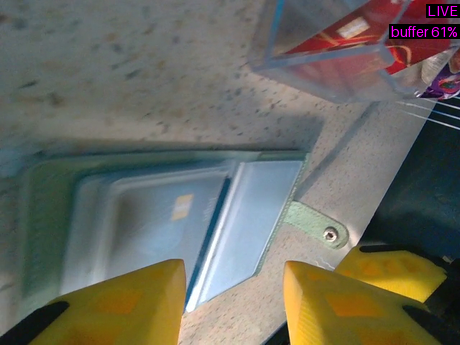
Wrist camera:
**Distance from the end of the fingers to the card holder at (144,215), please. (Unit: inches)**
~1.4 inches.

